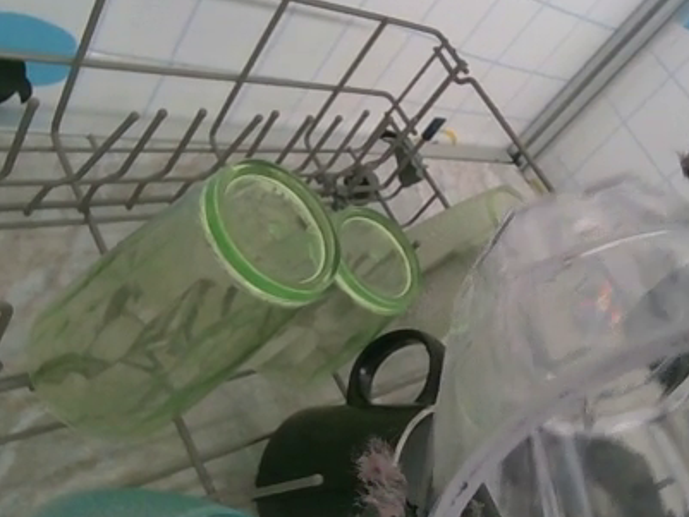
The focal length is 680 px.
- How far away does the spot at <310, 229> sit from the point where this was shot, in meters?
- Close to 0.278m.
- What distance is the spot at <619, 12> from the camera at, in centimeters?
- Close to 75.6cm.
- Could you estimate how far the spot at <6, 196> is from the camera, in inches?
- The spot at <6, 196> sits about 17.0in away.
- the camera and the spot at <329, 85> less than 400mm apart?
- No.
